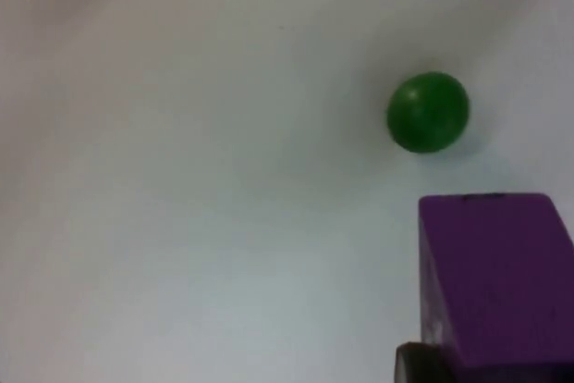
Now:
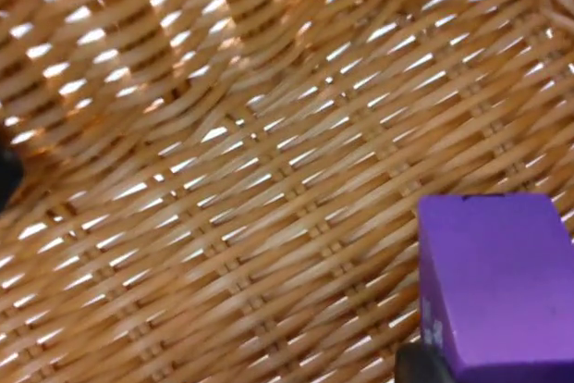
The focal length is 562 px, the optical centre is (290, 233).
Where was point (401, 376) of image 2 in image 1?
on the gripper
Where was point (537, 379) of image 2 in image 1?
on the gripper
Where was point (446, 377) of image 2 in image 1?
on the gripper
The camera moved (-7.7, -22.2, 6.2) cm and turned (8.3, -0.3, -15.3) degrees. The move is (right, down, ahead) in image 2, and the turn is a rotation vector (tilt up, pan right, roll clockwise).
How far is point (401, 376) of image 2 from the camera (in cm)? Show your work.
Match in image 1: it moves with the camera, so can't triangulate
Estimated depth ≈ 10.6 cm
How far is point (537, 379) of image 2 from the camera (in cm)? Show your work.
Match in image 1: it moves with the camera, so can't triangulate
Estimated depth ≈ 9.8 cm
